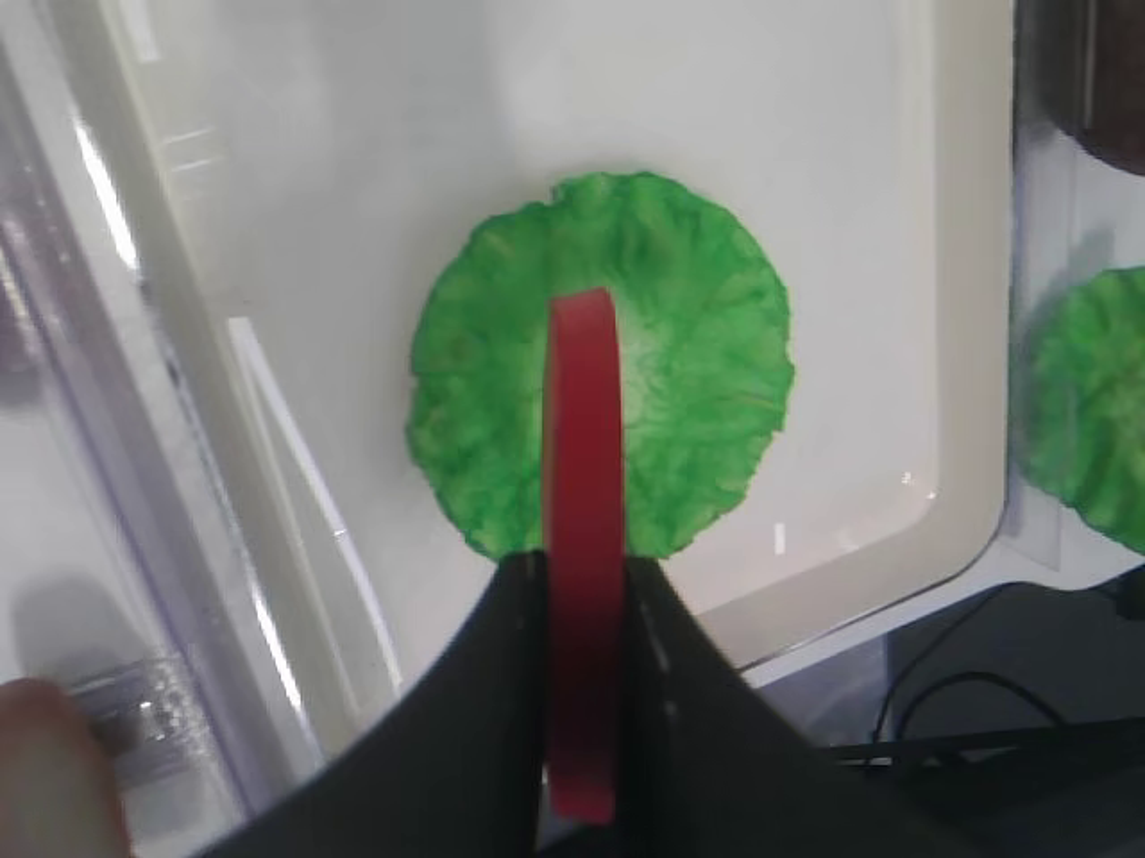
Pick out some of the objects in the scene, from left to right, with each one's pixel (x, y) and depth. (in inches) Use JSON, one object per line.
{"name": "clear plastic container", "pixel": [127, 583], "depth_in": 9.7}
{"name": "white plastic tray", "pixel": [297, 177], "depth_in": 9.0}
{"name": "green lettuce leaf", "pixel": [703, 313], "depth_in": 10.1}
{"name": "clear plastic container", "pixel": [1079, 217], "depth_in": 12.8}
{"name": "green lettuce leaf", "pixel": [1083, 438], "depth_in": 13.7}

